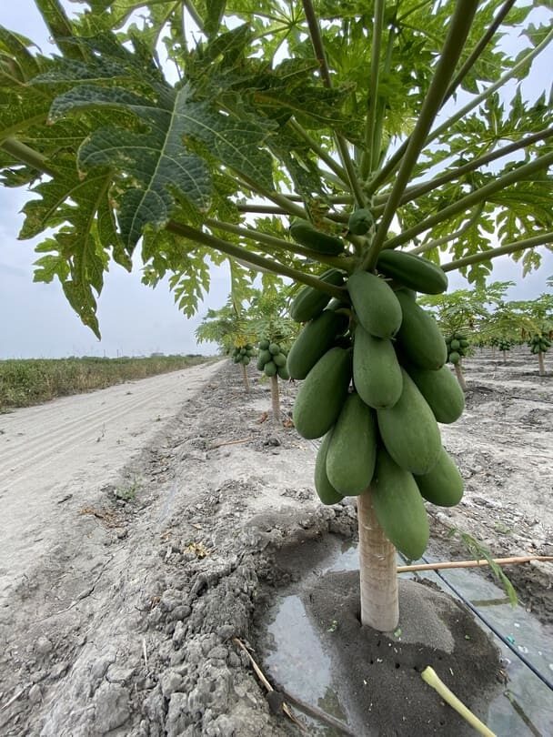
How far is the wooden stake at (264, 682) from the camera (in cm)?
137.2
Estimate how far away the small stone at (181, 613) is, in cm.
164.5
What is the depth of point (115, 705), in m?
1.27
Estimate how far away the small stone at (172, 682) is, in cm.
130.7
